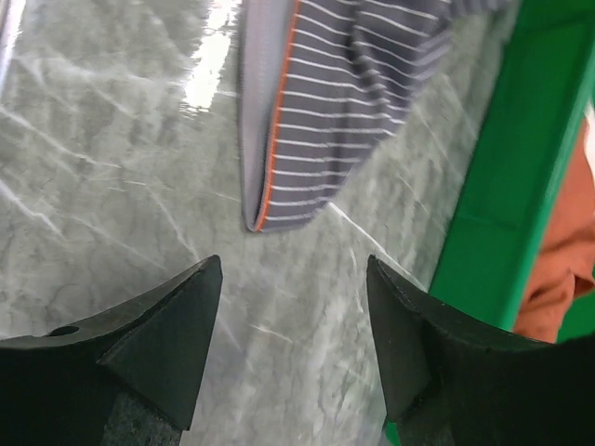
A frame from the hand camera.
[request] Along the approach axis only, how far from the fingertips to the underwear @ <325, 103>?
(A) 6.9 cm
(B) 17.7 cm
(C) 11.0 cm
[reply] A
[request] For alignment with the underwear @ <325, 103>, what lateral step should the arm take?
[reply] right 1.5 cm
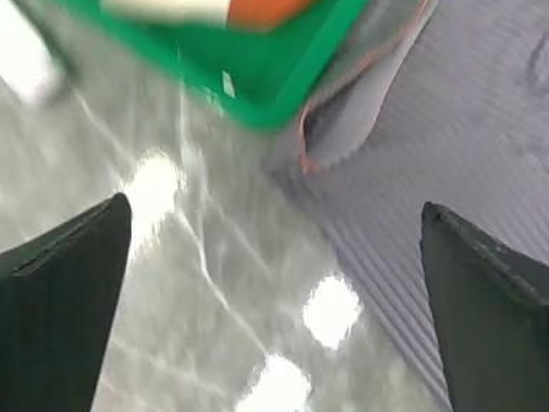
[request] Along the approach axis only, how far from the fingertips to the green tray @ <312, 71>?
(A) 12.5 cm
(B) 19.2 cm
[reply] A
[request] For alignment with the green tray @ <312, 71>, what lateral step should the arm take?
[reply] right 1.2 cm
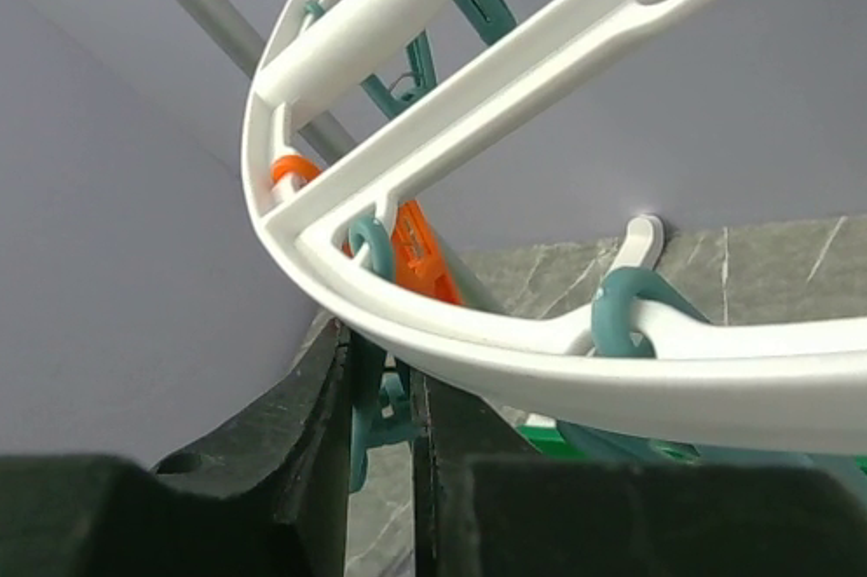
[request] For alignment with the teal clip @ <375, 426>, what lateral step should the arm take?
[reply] left 0.1 cm
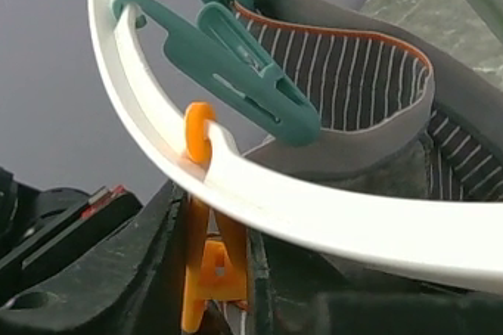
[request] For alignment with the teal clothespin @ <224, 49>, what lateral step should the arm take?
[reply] right 0.1 cm
